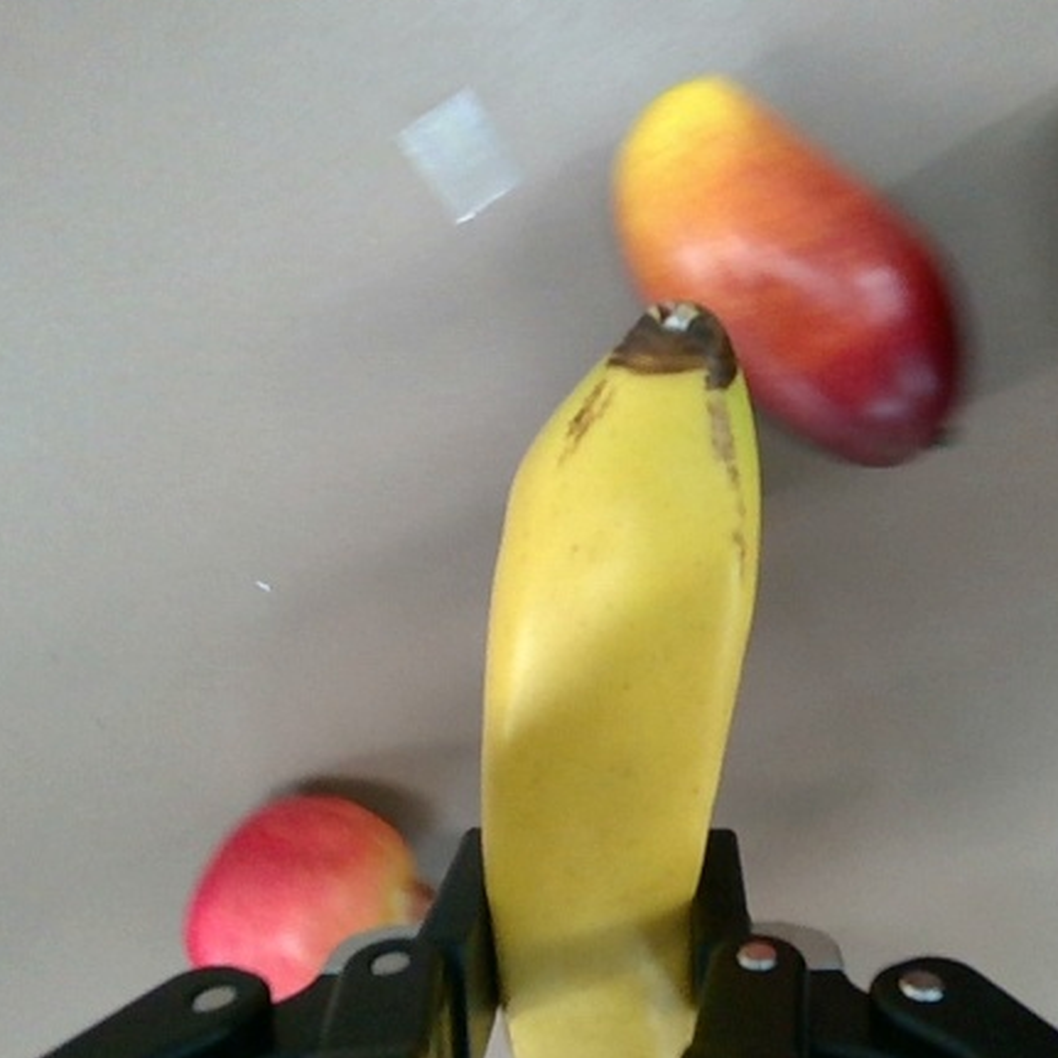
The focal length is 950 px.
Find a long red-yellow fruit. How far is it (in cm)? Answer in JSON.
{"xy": [789, 268], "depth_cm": 23.5}
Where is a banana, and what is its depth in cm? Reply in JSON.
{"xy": [612, 735], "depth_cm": 12.1}
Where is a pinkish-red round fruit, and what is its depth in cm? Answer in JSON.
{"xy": [303, 887], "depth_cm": 32.1}
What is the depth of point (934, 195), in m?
0.28
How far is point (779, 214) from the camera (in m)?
0.23
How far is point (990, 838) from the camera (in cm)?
38.0
